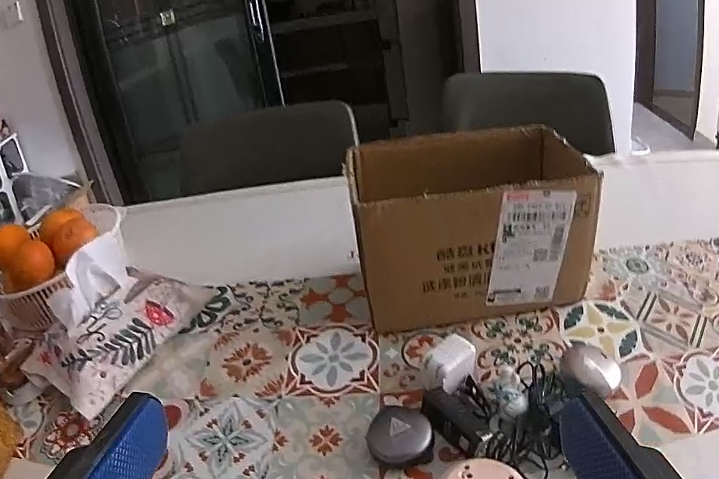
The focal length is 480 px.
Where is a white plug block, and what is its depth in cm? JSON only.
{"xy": [453, 362], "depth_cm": 39.3}
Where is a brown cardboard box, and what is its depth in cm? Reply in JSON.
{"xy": [427, 197], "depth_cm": 41.1}
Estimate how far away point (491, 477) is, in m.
0.31
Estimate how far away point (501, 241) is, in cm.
43.3
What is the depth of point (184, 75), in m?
1.64
